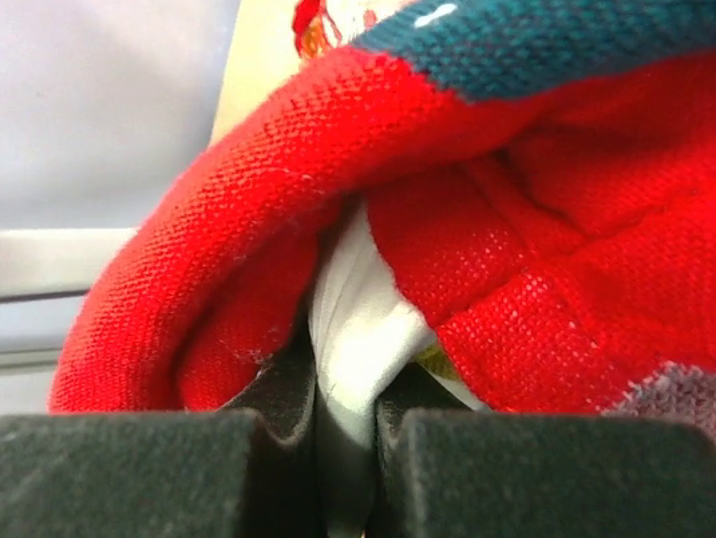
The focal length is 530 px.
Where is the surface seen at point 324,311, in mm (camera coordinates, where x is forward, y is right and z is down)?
(91, -6, 7)

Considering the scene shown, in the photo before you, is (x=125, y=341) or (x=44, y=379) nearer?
(x=125, y=341)

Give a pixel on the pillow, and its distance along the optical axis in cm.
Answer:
[362,319], 8.6 cm

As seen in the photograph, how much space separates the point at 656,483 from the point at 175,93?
84.1 cm

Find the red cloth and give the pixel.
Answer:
(542, 185)

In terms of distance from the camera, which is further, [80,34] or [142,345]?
[80,34]

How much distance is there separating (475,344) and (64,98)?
75.7 cm

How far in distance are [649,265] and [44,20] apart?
763 millimetres

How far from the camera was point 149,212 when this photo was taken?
820 mm

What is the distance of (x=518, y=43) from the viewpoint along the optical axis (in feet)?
0.21

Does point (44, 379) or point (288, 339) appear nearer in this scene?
point (288, 339)

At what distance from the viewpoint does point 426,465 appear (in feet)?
0.11

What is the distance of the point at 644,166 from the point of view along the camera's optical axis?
0.264 feet

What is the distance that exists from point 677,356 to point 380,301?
46 millimetres

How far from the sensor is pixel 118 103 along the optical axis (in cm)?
72.4

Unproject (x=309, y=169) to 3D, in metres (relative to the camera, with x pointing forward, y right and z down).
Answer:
(0.074, -0.007, -0.014)

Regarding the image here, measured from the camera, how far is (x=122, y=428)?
34mm

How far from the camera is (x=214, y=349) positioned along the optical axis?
95 mm

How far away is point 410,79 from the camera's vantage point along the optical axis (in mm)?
68
